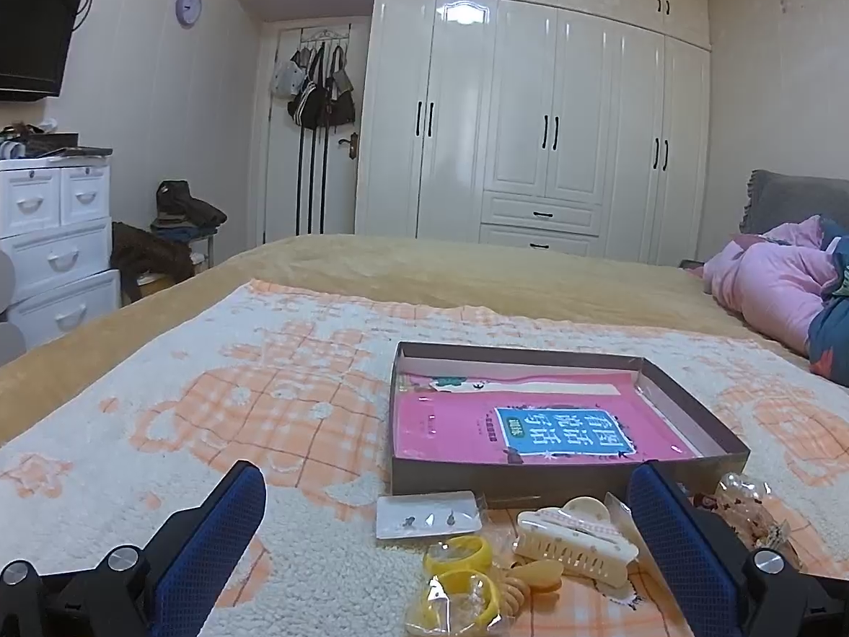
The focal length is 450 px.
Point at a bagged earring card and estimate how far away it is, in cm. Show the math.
Position in the image: (428, 514)
Edge pixels: (376, 518), (479, 513)
Size in pixels = √((479 − 376)² + (518 − 513)²) = 103 px
Actual size ≈ 6.4 cm
Distance = focal length × actual size ÷ size in pixels = 450 × 6.4 ÷ 103 = 28.0 cm
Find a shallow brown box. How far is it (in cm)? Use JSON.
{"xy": [562, 485], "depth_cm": 29.0}
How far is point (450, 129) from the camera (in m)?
2.54
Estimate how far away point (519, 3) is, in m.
2.23
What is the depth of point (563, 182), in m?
2.65
